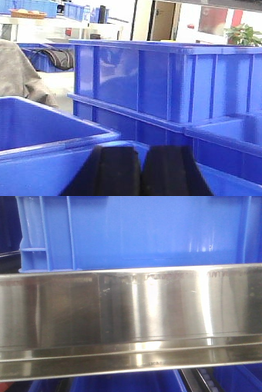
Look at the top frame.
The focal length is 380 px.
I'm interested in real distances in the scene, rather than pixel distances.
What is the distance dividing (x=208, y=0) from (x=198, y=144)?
2.247 ft

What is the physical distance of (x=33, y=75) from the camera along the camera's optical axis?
2.12 metres

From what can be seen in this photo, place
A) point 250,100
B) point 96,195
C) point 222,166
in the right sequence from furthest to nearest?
point 250,100
point 222,166
point 96,195

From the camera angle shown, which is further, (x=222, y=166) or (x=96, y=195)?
(x=222, y=166)

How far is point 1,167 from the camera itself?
49.4 cm

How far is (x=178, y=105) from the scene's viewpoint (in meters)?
0.75

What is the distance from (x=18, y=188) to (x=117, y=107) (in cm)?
40.3

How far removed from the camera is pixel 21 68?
2.08 metres

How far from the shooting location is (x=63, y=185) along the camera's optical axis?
0.55m

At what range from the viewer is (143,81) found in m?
0.82

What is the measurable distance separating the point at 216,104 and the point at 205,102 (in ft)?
0.12

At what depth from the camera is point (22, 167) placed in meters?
0.51

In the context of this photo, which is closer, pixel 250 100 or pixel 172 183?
pixel 172 183

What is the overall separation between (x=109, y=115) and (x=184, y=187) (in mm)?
822

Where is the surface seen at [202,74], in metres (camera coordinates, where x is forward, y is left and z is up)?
(0.768, -0.144, 0.048)

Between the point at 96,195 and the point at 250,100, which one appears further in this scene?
the point at 250,100

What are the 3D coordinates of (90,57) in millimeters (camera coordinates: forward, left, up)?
(953, 102, 101)

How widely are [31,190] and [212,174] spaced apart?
0.776 ft

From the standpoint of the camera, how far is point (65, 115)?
77.6 cm

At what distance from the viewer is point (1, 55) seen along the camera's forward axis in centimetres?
201.8

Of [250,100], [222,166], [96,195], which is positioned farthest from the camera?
[250,100]

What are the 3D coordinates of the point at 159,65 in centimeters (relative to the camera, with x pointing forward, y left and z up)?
(77.6, -5.7, 6.6)

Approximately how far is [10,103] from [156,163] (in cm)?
87.6
